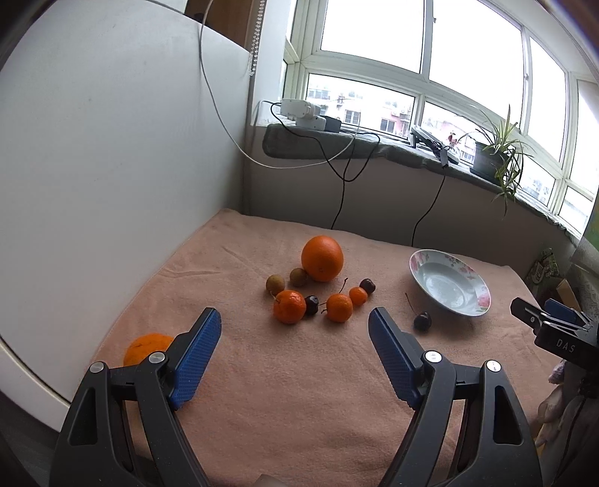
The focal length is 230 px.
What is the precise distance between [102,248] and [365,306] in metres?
0.343

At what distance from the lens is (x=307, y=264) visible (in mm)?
333

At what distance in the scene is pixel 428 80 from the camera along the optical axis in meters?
0.885

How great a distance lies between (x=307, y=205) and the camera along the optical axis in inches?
24.08

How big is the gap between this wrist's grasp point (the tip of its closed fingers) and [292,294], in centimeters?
14.2

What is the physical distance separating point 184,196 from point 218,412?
31.6 cm

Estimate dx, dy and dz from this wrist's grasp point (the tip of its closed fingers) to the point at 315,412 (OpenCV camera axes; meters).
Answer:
(0.019, 0.120, 0.048)

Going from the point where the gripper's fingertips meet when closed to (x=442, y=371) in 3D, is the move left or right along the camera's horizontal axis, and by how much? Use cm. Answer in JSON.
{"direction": "right", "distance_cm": 5.2}

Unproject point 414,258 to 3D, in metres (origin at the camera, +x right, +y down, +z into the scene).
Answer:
(0.218, 0.017, 0.380)

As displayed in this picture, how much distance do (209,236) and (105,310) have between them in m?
0.244

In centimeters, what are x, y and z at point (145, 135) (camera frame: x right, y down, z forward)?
(-18.1, -13.6, 20.9)

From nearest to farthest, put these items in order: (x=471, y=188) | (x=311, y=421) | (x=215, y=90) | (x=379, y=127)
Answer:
(x=311, y=421) < (x=215, y=90) < (x=471, y=188) < (x=379, y=127)

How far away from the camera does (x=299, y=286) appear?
335 mm

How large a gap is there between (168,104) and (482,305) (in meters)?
0.574

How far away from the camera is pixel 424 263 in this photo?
39.0cm

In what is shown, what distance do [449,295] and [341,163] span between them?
15.54 inches

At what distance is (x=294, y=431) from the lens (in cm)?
16.0

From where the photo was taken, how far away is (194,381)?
7.5cm

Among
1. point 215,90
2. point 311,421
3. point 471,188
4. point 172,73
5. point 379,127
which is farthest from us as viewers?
point 379,127

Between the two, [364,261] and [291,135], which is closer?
[364,261]

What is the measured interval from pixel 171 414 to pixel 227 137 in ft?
1.668

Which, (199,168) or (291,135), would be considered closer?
(199,168)

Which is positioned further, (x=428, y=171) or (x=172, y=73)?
(x=428, y=171)

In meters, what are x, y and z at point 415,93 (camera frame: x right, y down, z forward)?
(0.687, -0.893, 0.958)

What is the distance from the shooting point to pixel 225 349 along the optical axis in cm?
22.7

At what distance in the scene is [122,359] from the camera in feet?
0.595

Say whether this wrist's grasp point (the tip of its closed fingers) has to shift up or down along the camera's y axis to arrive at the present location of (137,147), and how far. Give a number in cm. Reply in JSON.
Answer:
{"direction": "up", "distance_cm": 15.4}
